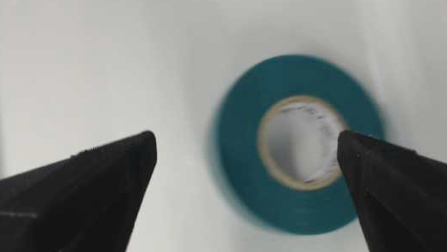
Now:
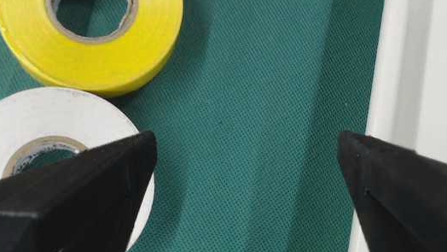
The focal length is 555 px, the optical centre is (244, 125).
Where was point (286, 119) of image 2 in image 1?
out of view
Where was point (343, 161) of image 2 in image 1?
on the gripper
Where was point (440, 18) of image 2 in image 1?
[9, 28]
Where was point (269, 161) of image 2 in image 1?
out of view
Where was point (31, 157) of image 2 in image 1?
out of view
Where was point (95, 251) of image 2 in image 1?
on the gripper
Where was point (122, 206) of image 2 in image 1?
on the gripper
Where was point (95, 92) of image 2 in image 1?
out of view
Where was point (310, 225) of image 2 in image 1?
out of view
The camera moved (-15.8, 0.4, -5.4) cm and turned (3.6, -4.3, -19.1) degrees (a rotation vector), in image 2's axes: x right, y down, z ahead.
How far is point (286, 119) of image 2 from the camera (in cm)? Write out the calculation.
Same point in image 1: out of view, so can't triangulate
Depth ≈ 25.3 cm
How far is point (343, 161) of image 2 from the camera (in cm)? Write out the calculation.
Same point in image 1: it moves with the camera, so can't triangulate
Depth ≈ 15.2 cm
